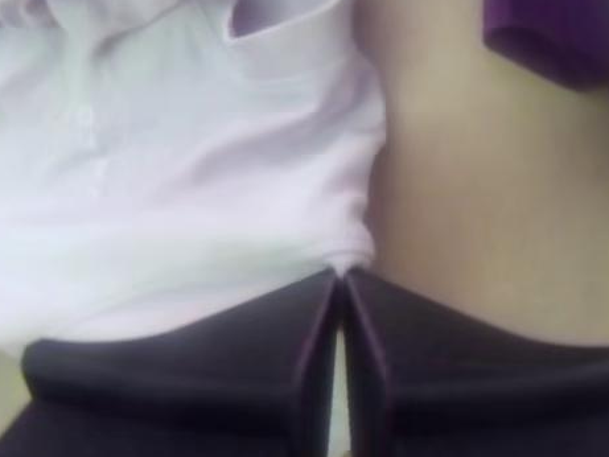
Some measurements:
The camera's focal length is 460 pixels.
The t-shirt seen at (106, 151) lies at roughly 214 mm from the camera.
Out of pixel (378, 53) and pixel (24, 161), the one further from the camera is pixel (24, 161).
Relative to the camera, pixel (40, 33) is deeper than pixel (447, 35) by 44 mm.
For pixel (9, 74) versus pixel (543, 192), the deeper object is pixel (9, 74).
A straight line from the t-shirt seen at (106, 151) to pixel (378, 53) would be 142 mm long.
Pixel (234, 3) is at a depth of 171 mm.
